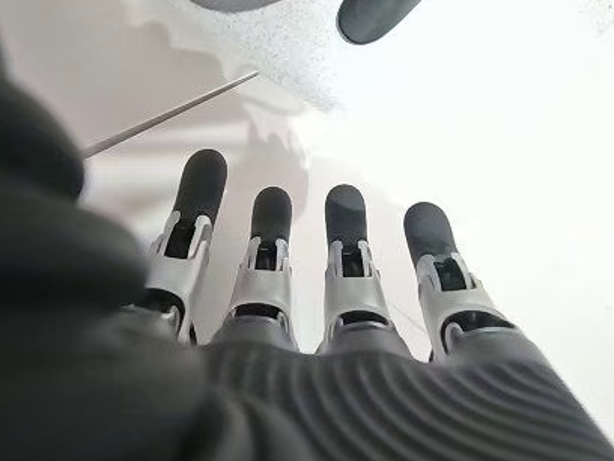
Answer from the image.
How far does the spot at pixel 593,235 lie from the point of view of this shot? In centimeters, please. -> 57.9 centimeters.
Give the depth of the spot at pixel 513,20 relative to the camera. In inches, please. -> 19.4 inches.
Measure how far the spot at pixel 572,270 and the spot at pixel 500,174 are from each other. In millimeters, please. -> 163 millimeters.
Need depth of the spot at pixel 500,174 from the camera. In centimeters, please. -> 55.5 centimeters.
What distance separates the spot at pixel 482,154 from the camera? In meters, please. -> 0.548 meters.
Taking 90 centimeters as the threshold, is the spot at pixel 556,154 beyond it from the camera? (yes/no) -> No.
